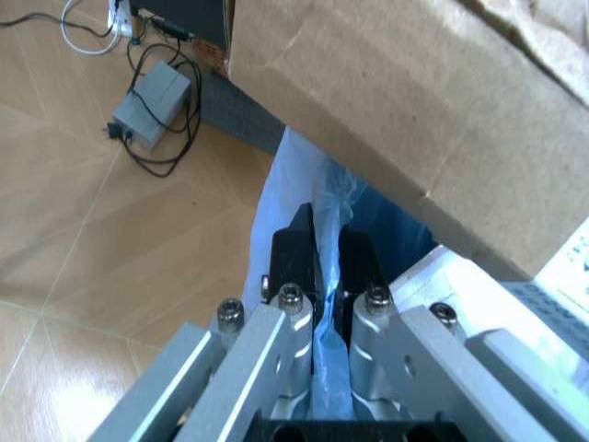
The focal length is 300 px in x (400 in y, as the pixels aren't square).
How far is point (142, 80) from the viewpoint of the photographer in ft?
3.226

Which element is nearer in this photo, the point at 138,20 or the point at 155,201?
the point at 155,201

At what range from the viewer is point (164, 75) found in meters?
1.021

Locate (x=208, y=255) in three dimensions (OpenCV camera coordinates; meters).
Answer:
(-0.251, 0.072, 0.901)

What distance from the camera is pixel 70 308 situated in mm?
731

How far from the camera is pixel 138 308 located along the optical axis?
78.8 centimetres

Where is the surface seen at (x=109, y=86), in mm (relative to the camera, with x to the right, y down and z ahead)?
(-606, -343, 990)

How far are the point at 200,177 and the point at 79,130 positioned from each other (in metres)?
0.367

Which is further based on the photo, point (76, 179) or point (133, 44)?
point (133, 44)

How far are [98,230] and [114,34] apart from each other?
0.592 meters

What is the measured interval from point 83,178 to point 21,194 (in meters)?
0.140

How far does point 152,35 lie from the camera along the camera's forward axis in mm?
1119

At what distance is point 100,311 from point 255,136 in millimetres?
616

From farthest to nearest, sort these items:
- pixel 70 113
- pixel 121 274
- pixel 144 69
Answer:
pixel 144 69, pixel 70 113, pixel 121 274

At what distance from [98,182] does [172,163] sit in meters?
0.210

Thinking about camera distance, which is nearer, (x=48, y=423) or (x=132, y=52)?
(x=48, y=423)

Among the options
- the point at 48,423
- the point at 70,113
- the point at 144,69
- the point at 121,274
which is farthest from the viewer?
the point at 144,69

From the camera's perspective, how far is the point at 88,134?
906 mm

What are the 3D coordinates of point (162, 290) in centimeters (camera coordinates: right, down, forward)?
(-35.7, 13.9, 82.3)

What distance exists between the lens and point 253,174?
1.045m

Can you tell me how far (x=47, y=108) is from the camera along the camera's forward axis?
895 millimetres

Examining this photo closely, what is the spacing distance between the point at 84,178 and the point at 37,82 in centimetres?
30.2

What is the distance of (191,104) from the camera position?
3.502 ft
